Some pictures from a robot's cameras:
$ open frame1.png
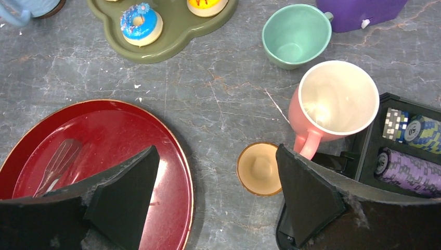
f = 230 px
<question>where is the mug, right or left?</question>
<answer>Right.</answer>
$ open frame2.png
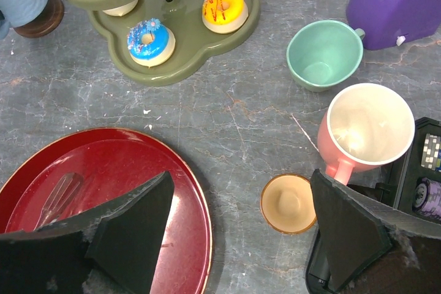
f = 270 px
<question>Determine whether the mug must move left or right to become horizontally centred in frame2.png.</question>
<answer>Left.</answer>
